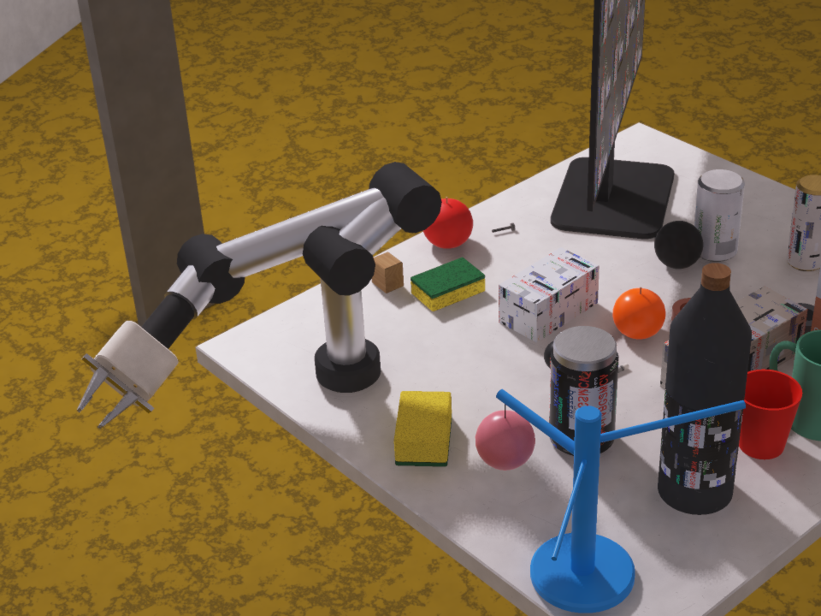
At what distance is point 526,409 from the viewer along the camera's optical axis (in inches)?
59.58

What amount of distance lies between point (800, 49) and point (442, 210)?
2.772m

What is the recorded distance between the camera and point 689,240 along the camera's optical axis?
2015 mm

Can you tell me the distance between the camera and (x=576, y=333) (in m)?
1.693

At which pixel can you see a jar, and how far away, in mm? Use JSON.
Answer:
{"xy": [583, 379], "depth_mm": 1656}

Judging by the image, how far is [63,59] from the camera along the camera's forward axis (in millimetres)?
4672

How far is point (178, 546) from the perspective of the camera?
109.59 inches

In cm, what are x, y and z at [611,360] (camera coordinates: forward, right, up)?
(166.0, 23.5, -6.2)

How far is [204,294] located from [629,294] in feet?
1.852

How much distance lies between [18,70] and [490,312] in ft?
10.083

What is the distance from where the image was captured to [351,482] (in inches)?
114.71

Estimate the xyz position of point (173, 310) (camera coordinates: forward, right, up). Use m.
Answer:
(1.781, -0.299, -0.003)

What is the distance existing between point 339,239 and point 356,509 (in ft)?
3.916

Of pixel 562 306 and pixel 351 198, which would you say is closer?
pixel 351 198

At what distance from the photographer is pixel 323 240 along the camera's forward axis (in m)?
1.765

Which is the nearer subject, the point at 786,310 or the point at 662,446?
the point at 662,446

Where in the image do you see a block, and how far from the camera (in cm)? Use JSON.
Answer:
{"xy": [387, 272], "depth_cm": 202.0}

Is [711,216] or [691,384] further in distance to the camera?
[711,216]

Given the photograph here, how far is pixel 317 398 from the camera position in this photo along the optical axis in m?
1.849
